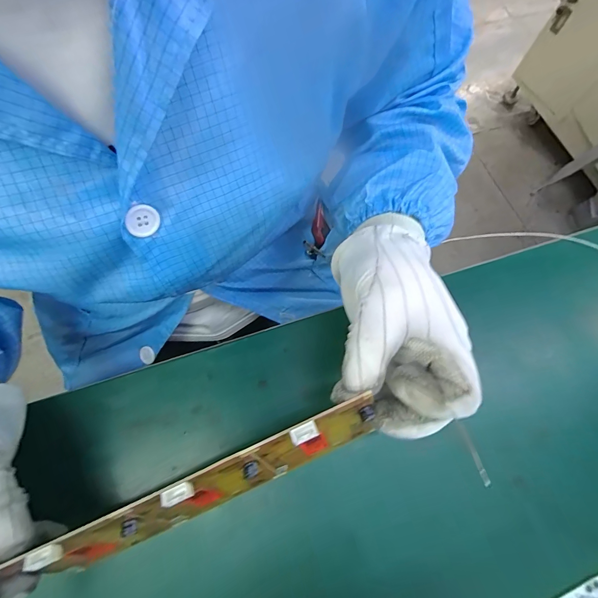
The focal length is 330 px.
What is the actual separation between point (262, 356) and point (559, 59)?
157.7 centimetres

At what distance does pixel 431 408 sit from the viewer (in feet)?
0.579

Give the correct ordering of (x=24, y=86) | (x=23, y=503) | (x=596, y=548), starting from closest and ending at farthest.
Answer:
(x=24, y=86), (x=23, y=503), (x=596, y=548)

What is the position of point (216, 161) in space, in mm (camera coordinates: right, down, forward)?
(-48, -81, 187)

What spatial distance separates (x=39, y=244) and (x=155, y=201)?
0.070m

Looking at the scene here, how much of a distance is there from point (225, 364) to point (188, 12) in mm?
225

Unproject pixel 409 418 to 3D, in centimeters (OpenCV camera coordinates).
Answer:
(6.1, 6.6, 18.9)

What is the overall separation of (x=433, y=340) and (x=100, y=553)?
0.234 m

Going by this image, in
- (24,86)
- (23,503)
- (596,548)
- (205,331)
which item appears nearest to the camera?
(24,86)

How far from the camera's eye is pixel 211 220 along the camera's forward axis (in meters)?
0.209

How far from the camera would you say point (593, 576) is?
0.236m

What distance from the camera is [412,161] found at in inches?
9.64

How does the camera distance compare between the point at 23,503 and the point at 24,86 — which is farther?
the point at 23,503

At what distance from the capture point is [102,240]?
19.3 centimetres

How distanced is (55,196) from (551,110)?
164.7 cm

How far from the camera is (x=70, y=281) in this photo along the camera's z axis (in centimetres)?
21.0

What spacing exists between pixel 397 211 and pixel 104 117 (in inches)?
7.58

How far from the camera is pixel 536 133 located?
53.89 inches

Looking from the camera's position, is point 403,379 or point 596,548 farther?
point 596,548

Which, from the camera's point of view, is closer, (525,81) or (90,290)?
(90,290)

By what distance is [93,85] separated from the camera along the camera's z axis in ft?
0.530

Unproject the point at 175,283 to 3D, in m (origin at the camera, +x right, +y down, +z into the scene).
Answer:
(-0.089, -0.011, 0.234)

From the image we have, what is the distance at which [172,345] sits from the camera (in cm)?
37.2
